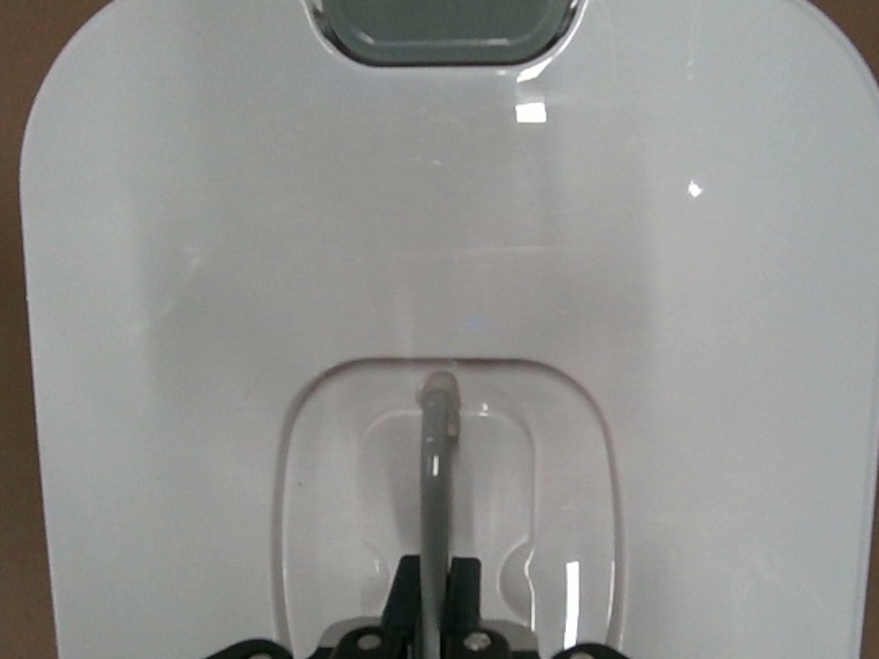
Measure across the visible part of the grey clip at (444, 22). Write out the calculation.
Real size ≈ 6.2 cm
Edge pixels: (317, 22), (569, 22)
Apparent size = 569 − 317 = 252 px
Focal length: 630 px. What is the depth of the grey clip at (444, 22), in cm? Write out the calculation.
Distance = focal length × real size / apparent size = 630 × 6.2 / 252 = 15.5 cm
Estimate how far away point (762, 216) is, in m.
0.158
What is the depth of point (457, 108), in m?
0.156
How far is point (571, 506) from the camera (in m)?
0.173
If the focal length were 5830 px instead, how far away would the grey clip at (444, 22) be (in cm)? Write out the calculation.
Distance = focal length × real size / apparent size = 5830 × 6.2 / 252 = 143.4 cm
